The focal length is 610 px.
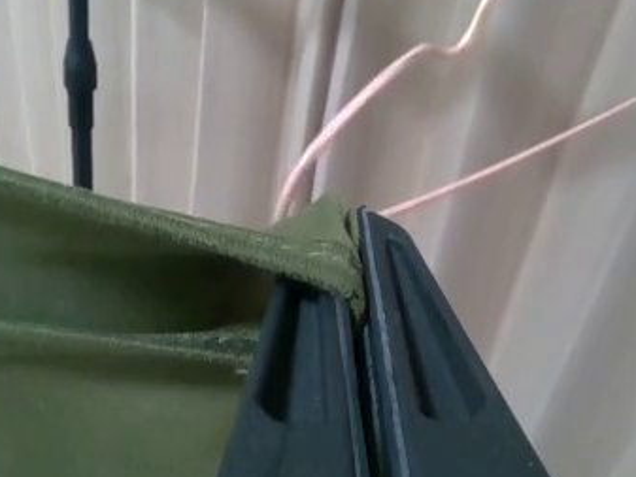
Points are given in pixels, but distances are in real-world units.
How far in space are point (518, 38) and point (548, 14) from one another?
0.111 ft

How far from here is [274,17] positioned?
28.74 inches

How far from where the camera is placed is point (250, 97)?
0.782m

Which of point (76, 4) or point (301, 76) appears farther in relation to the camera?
point (301, 76)

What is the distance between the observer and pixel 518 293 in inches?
27.79

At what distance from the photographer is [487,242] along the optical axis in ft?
2.270

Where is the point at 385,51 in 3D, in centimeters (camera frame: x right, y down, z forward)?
(7.3, -20.0, 67.0)

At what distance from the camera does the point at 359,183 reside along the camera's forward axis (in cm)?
75.9

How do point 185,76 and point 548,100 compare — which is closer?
point 548,100

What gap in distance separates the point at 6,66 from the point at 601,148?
3.137 ft

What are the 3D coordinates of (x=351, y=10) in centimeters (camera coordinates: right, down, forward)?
(3.7, -24.4, 66.7)

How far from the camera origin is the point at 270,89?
0.775 metres

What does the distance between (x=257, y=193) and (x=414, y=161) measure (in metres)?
0.236

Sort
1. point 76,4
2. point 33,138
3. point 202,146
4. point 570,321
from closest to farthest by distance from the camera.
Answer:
point 76,4
point 570,321
point 202,146
point 33,138

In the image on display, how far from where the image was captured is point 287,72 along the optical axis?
763 millimetres

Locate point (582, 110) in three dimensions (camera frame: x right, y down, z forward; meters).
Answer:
(0.254, -0.123, 0.600)

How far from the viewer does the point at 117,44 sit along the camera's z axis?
876mm

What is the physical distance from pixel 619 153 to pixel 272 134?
40.8cm

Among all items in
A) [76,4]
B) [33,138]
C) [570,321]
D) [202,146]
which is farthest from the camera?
[33,138]

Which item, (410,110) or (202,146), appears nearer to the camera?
(410,110)

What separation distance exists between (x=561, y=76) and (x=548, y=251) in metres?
0.186

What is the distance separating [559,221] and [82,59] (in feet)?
1.656

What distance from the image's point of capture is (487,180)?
2.189 ft
